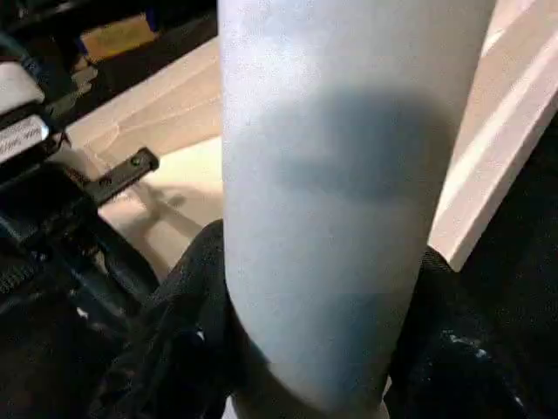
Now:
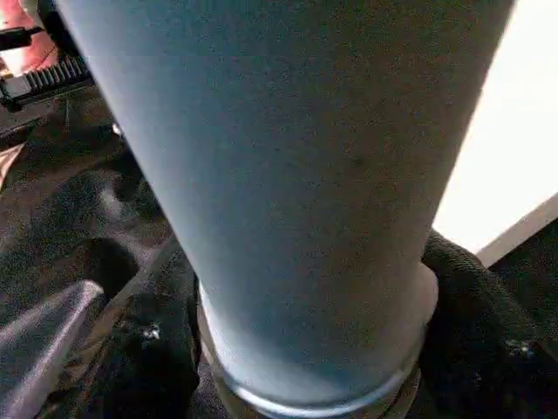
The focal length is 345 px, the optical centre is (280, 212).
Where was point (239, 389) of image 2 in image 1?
out of view
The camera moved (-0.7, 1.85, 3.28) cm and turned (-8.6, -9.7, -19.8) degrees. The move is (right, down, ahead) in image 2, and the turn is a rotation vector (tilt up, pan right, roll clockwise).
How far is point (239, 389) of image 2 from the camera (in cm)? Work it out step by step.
In image 1: out of view, so can't triangulate
Depth by eye ≈ 7.8 cm
